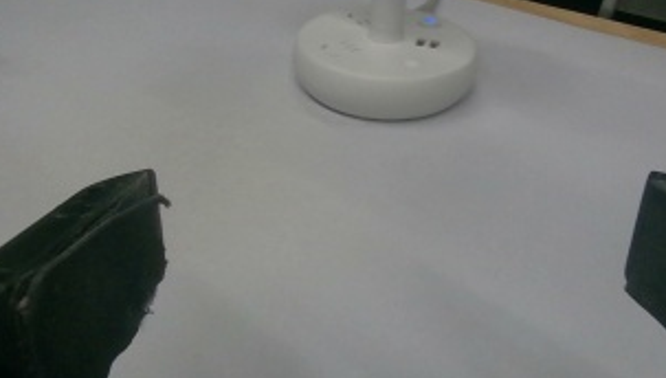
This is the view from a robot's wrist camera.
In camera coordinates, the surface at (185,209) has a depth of 221 mm.
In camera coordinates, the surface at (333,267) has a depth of 197 mm.
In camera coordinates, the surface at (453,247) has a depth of 206 mm.
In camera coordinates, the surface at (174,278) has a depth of 191 mm.
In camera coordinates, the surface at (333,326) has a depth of 176 mm.
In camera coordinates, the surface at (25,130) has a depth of 266 mm.
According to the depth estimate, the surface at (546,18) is 438 mm from the camera.
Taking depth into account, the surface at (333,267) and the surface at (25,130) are 195 mm apart.
